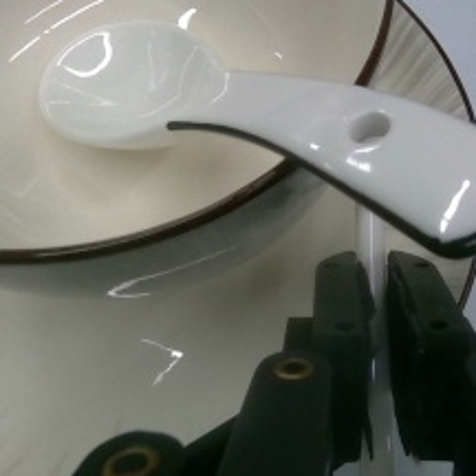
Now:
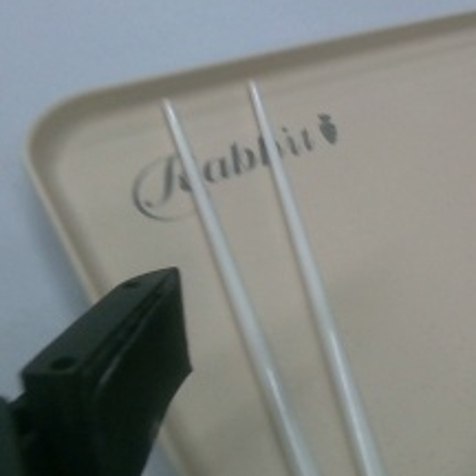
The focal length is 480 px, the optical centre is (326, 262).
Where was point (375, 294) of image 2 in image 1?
out of view
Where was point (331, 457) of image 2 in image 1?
out of view
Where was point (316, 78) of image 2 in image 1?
out of view
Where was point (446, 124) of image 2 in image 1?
out of view
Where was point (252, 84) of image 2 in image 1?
out of view
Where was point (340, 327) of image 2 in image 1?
out of view
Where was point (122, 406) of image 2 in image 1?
on the gripper
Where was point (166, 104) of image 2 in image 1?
out of view
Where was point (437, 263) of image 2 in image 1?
out of view
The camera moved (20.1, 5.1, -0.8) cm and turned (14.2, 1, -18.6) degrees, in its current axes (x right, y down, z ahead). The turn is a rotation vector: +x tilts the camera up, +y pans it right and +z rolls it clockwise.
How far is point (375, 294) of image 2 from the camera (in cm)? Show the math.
Same point in image 1: out of view, so can't triangulate
Estimated depth ≈ 18.4 cm
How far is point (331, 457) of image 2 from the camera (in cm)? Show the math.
Same point in image 1: out of view, so can't triangulate
Estimated depth ≈ 14.8 cm
